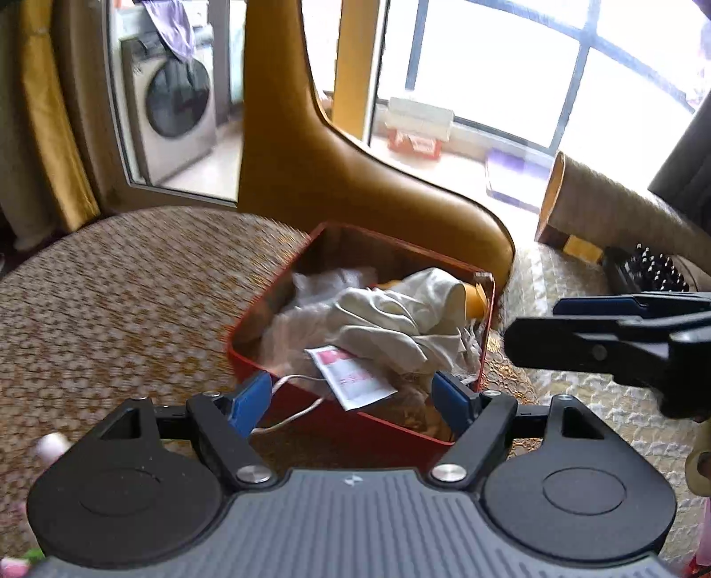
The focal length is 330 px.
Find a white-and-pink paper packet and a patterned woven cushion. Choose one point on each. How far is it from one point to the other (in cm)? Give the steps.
White-and-pink paper packet: at (351, 378), depth ≈ 20.0 cm
Patterned woven cushion: at (125, 288), depth ≈ 31.4 cm
Offset in the image plane ≈ 26.5 cm
Depth offset = 31.4 − 20.0 = 11.4 cm
Straight-line distance = √(offset in the image plane² + depth offset²) = √(26.5² + 11.4²) = 28.8 cm
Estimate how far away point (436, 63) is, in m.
1.697
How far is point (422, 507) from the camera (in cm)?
4.8
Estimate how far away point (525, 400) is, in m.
0.267
